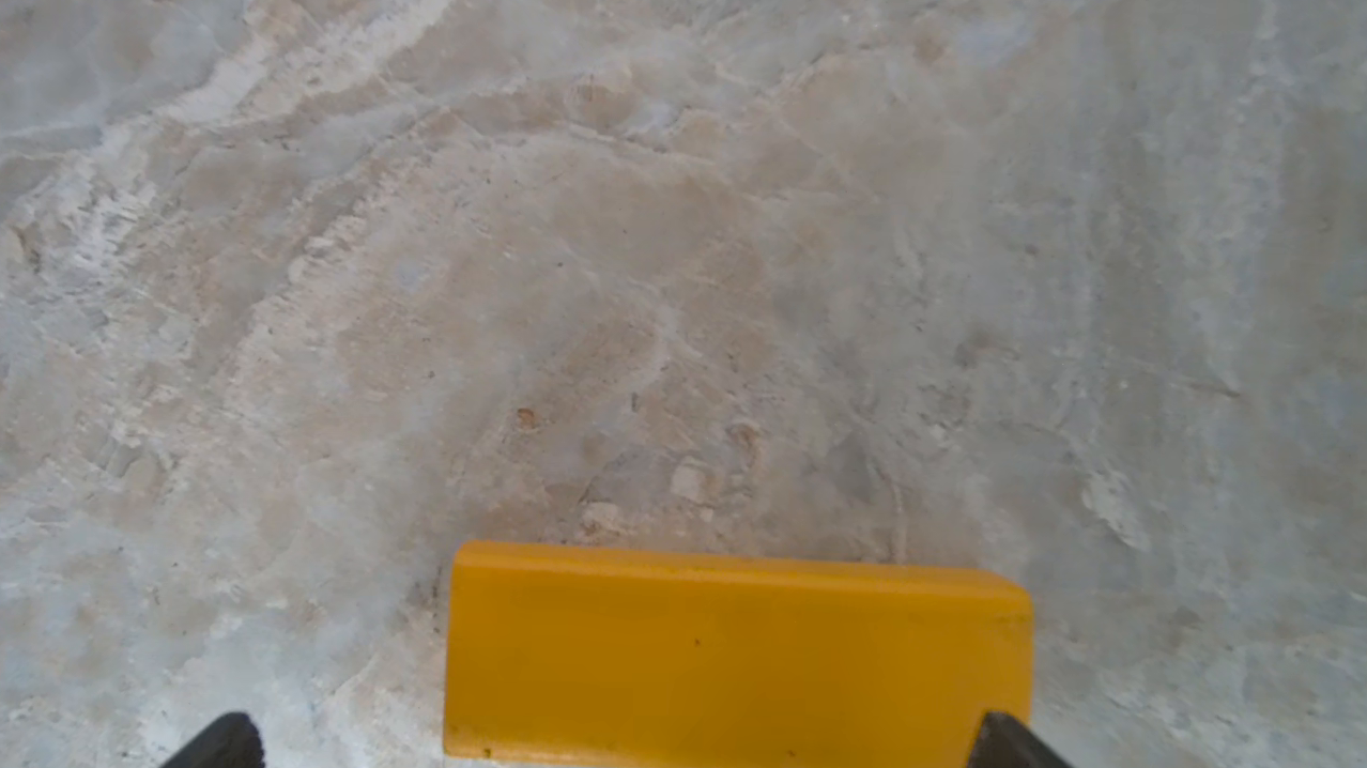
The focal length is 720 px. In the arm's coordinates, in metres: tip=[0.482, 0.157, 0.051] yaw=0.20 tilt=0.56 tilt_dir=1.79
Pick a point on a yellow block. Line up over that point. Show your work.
Yellow block: at (735, 660)
Where the gripper would land: (609, 693)
Gap right in the image: about 0.019 m
Gap up in the image: about 0.005 m
Image right, in the arm's axes = (cos(yaw), sin(yaw)) = (cos(0.20), sin(0.20)) = (0.980, 0.199)
Image up, in the arm's axes = (-sin(yaw), cos(yaw)) = (-0.199, 0.980)
Move = gap right * image right + gap up * image up = 0.019 * (0.980, 0.199) + 0.005 * (-0.199, 0.980) = (0.018, 0.009) m
Goal = tip + move = (0.482, 0.157) + (0.018, 0.009) = (0.500, 0.166) m
Distance to move = sqrt(0.018^2 + 0.009^2) = 0.02012 m
Already lined up (within 0.02 m)? 0.02012 >= 0.02, so no
